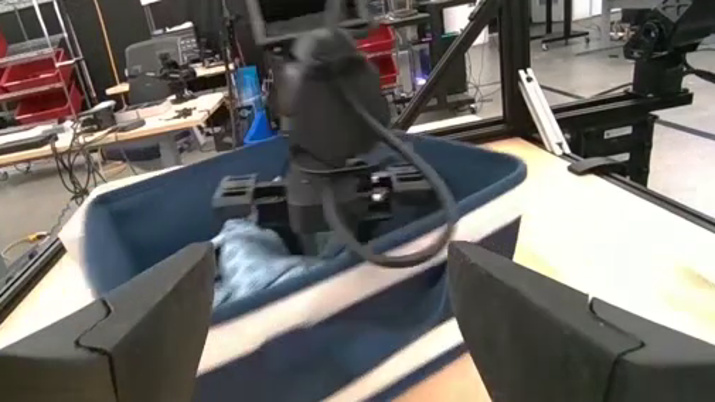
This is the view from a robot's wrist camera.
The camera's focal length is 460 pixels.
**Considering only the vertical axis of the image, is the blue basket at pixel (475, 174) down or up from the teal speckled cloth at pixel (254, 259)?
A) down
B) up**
B

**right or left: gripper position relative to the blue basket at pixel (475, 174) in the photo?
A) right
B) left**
B

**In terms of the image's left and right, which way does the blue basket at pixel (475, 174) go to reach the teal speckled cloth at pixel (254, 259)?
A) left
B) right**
A

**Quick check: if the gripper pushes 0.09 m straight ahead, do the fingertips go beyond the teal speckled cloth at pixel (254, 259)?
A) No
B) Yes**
A

